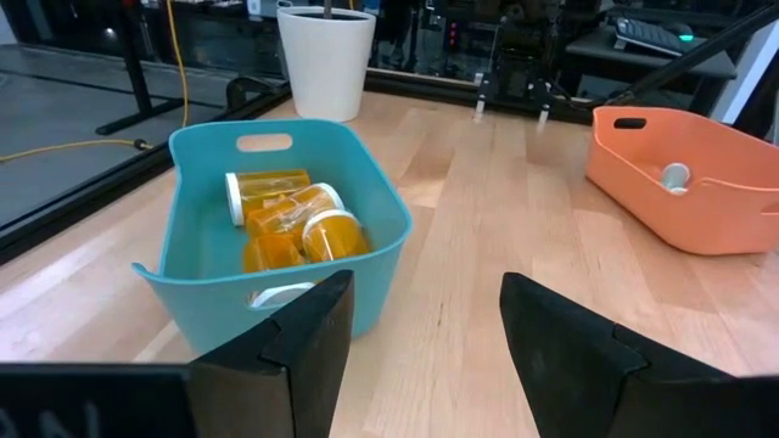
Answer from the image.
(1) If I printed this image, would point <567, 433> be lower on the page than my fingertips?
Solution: Yes
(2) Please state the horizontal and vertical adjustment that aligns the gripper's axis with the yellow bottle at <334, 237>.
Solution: Left by 5.4 cm, then down by 5.4 cm
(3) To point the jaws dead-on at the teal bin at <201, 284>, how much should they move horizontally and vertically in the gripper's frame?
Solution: Left by 10.1 cm, then down by 3.5 cm
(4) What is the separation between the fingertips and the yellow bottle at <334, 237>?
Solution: About 18.9 cm
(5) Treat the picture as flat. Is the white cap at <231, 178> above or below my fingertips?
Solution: Above
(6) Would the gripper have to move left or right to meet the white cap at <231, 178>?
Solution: Left
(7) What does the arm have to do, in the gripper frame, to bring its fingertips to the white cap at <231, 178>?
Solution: Left by 14.7 cm, then down by 2.2 cm, then forward by 22.8 cm
